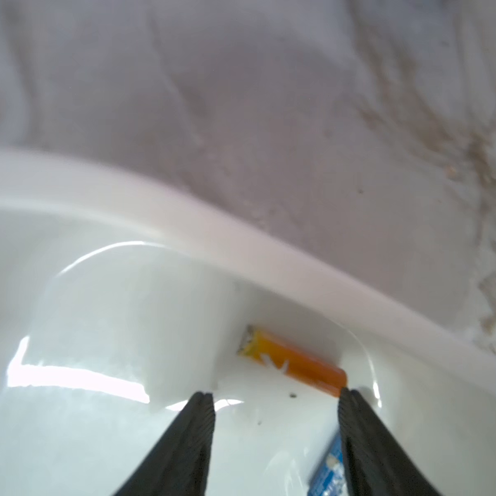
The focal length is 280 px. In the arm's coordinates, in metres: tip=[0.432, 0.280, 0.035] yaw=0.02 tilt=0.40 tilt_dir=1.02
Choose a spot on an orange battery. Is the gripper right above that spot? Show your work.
Orange battery: at (293, 363)
Spot straight below the gripper: (272, 382)
Offset right in the picture ≈ 0.006 m
Offset up in the picture ≈ 0.009 m
Picture right, in the arm's axes = (cos(yaw), sin(yaw)) = (cos(0.02), sin(0.02)) = (1.000, 0.020)
Picture up, in the arm's axes = (-sin(yaw), cos(yaw)) = (-0.020, 1.000)
Move = offset right · picture right + offset up · picture up = 0.006 · (1.000, 0.020) + 0.009 · (-0.020, 1.000) = (0.006, 0.009) m
Goal = tip + move = (0.432, 0.280) + (0.006, 0.009) = (0.438, 0.289) m
Distance to move = √(0.006² + 0.009²) = 0.011 m
Lined up (within 0.02 m)? 0.011 < 0.02, so yes
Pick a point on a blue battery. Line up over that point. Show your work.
Blue battery: at (326, 468)
Spot straight below the gripper: (272, 382)
Offset right in the picture ≈ 0.023 m
Offset up in the picture ≈ -0.038 m
Picture right, in the arm's axes = (cos(yaw), sin(yaw)) = (cos(0.02), sin(0.02)) = (1.000, 0.020)
Picture up, in the arm's axes = (-sin(yaw), cos(yaw)) = (-0.020, 1.000)
Move = offset right · picture right + offset up · picture up = 0.023 · (1.000, 0.020) + (-0.038) · (-0.020, 1.000) = (0.024, -0.038) m
Goal = tip + move = (0.432, 0.280) + (0.024, -0.038) = (0.456, 0.242) m
Distance to move = √(0.024² + (-0.038)²) = 0.045 m
Already lined up (within 0.02 m)? 0.045 ≥ 0.02, so no
